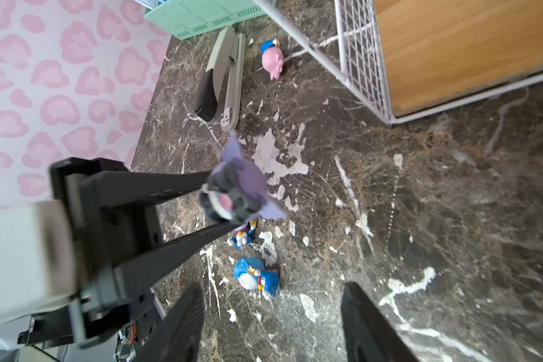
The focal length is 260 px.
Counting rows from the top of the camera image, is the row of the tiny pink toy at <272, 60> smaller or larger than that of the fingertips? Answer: smaller
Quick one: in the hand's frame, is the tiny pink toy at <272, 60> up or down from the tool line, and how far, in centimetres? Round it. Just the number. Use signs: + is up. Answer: 4
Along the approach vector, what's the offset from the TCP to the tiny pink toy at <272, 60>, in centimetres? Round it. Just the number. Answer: 27
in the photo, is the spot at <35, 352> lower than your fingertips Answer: yes
